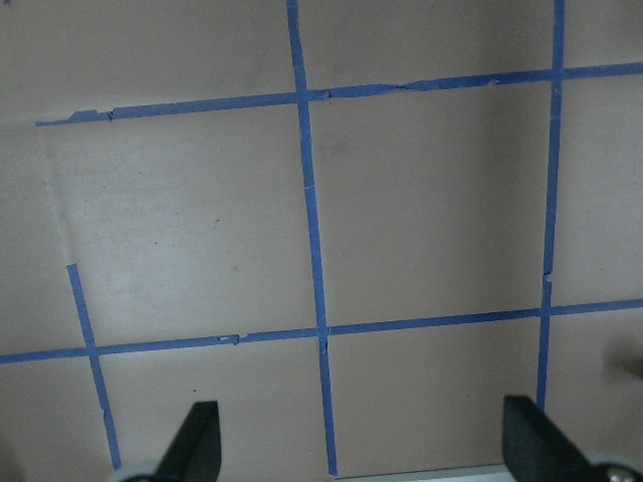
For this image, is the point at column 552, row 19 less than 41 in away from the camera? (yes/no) Yes
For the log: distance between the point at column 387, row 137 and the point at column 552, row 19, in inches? Approximately 7 in
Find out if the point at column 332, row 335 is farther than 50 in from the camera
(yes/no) No
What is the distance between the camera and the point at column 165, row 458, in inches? Approximately 4 in
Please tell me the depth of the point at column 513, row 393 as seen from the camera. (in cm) Approximately 53 cm
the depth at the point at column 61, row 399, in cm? Approximately 51 cm
